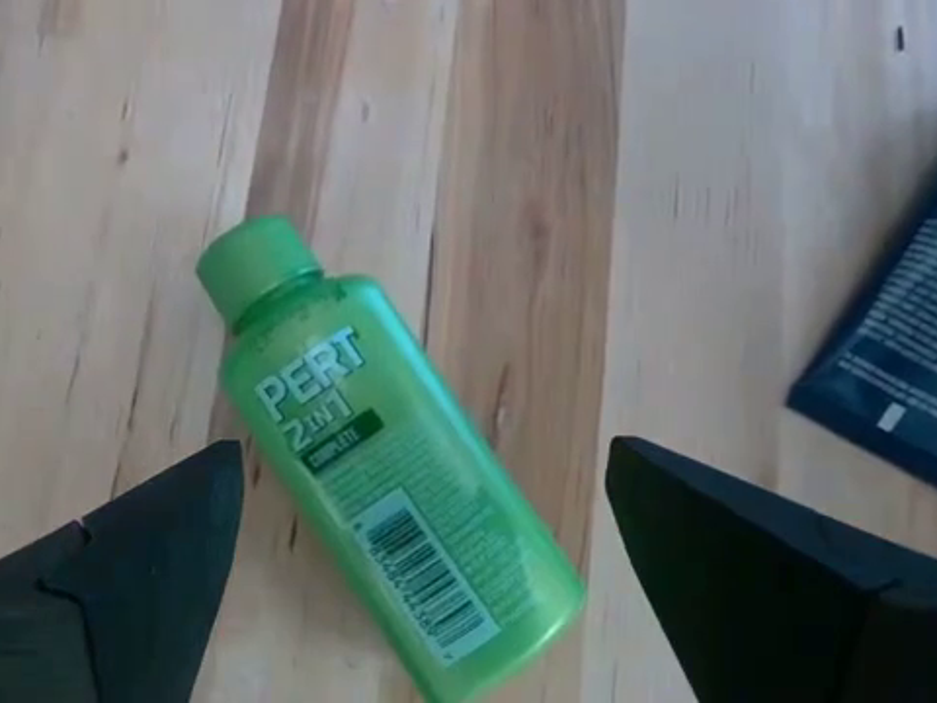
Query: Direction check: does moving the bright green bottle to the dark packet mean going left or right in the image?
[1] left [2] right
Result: 2
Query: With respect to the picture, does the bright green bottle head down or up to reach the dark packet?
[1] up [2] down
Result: 1
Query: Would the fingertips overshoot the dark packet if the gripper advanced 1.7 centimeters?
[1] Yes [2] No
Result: 2
